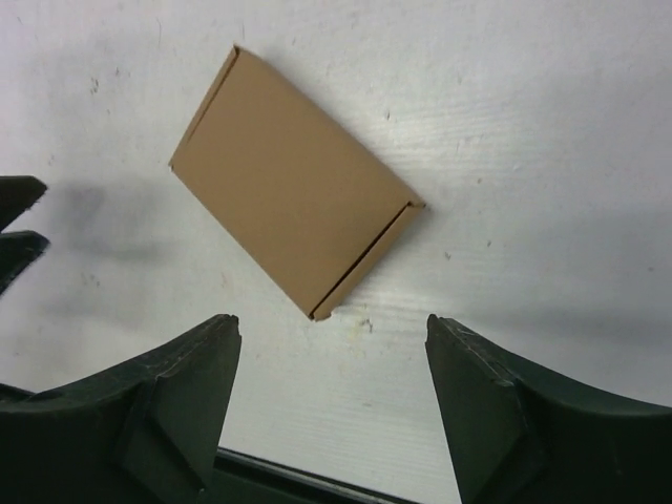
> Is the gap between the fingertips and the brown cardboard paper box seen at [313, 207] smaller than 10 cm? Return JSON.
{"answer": true}
